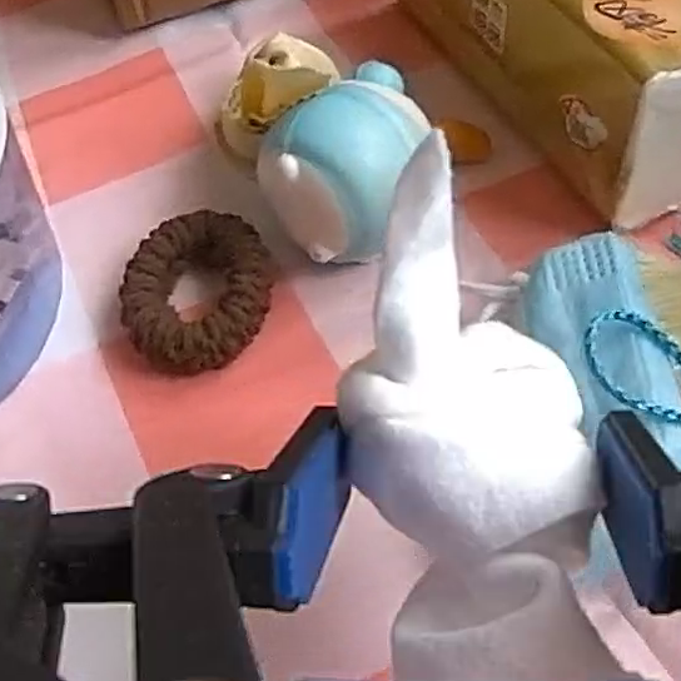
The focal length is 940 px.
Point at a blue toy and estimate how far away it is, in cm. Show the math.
Position in the image: (337, 150)
Edge pixels: (277, 215), (428, 124)
Apparent size = √((428 - 277)² + (215 - 124)²) = 176 px
Physical size ≈ 4.6 cm
Depth = focal length × physical size / apparent size = 940 × 4.6 / 176 = 24.6 cm
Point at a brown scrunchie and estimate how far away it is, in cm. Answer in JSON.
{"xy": [205, 240], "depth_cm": 25.0}
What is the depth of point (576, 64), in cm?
25.1
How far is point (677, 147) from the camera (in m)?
0.252
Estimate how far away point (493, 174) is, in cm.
28.5
